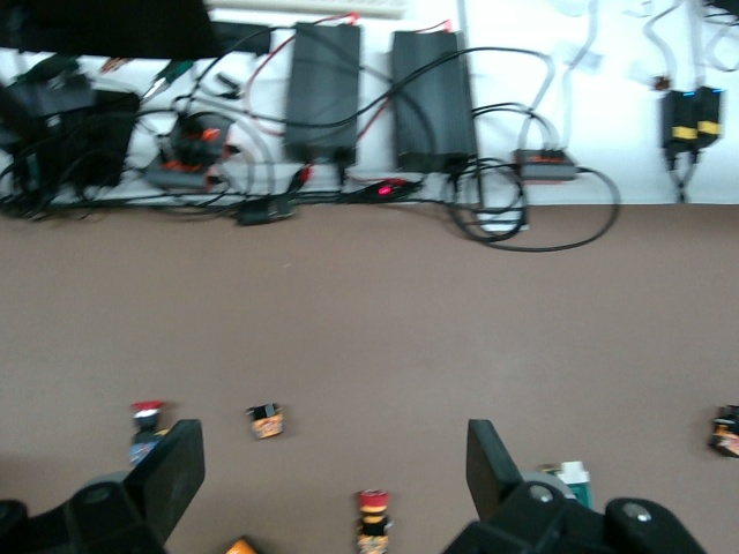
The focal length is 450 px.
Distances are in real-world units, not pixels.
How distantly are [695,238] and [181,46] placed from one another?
83.2 cm

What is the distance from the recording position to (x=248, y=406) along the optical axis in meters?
0.616

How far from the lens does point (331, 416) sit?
0.620 metres

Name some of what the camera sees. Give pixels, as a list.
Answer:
- switch [567,473]

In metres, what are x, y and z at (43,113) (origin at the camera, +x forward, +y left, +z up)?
(0.662, 0.491, 0.252)

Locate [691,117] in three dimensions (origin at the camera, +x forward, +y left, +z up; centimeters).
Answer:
(77.5, -55.6, 28.9)

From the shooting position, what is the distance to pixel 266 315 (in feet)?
2.144

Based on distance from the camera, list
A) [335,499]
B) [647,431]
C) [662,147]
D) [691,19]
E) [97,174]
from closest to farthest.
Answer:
[335,499]
[647,431]
[97,174]
[662,147]
[691,19]

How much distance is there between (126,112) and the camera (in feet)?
2.318

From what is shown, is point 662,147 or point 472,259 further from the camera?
point 662,147

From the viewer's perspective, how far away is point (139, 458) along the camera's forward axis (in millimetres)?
565

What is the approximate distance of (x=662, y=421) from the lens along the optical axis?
0.644m

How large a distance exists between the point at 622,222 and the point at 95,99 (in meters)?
0.869

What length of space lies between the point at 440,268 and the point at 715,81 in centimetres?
66.4

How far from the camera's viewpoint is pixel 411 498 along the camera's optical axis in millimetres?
596

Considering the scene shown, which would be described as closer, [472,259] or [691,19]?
[472,259]

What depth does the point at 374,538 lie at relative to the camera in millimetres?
555

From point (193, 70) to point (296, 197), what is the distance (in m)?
0.305
